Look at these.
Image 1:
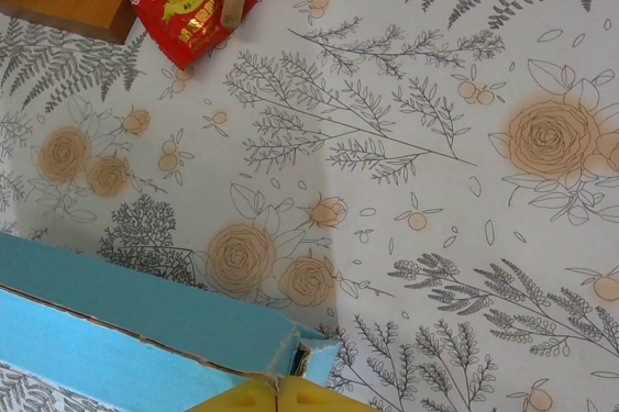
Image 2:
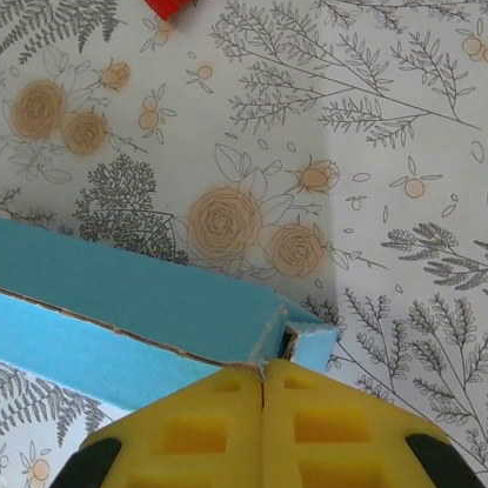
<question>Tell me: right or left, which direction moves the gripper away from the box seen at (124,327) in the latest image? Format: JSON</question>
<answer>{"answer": "right"}</answer>
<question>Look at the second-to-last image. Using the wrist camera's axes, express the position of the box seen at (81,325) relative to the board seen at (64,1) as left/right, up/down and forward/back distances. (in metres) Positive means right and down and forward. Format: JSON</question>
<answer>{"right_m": 0.097, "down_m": 0.183, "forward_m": -0.192}</answer>
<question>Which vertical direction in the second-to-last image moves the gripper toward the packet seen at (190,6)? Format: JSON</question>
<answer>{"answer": "up"}</answer>
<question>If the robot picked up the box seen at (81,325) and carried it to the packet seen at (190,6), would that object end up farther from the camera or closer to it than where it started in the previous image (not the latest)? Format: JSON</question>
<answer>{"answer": "farther"}</answer>
